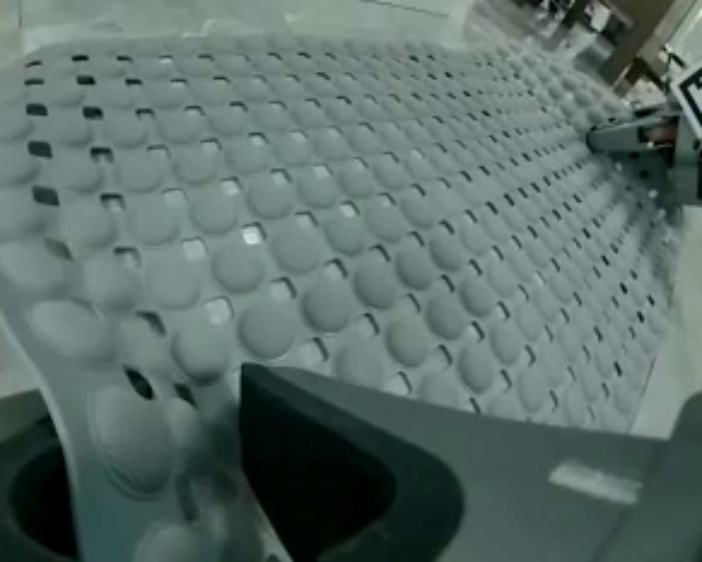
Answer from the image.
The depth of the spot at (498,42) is 56 cm.
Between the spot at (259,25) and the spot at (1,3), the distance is 21 cm.
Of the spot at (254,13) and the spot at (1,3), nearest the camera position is the spot at (1,3).
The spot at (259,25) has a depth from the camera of 25 cm.
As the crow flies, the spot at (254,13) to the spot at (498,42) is 48 cm.
